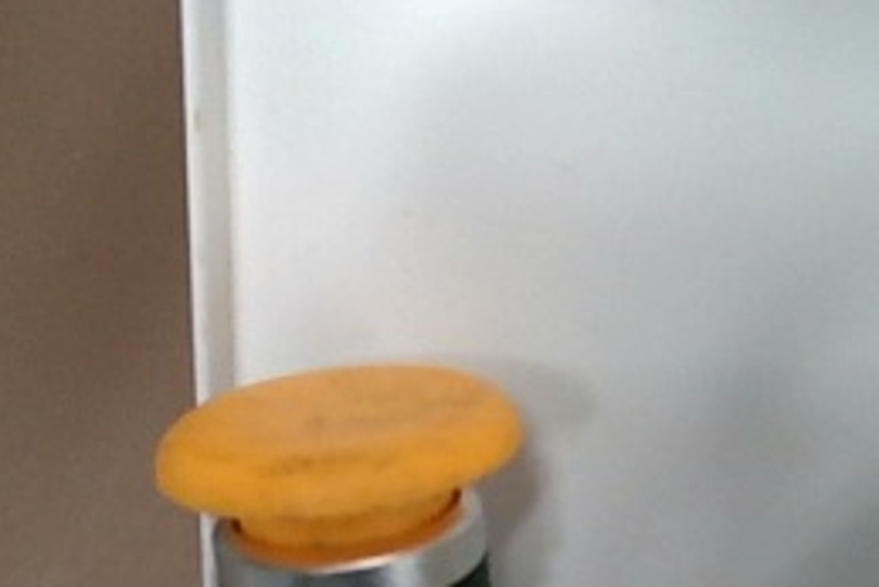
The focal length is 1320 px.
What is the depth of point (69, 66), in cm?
38.5
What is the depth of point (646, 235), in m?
0.159
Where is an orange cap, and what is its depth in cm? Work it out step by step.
Position in the image: (330, 463)
Edge pixels: (171, 498), (520, 428)
Apparent size = √((520 − 171)² + (498 − 428)²) = 356 px
Actual size ≈ 3.7 cm
Depth = focal length × actual size ÷ apparent size = 1320 × 3.7 ÷ 356 = 13.7 cm
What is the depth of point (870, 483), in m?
0.163
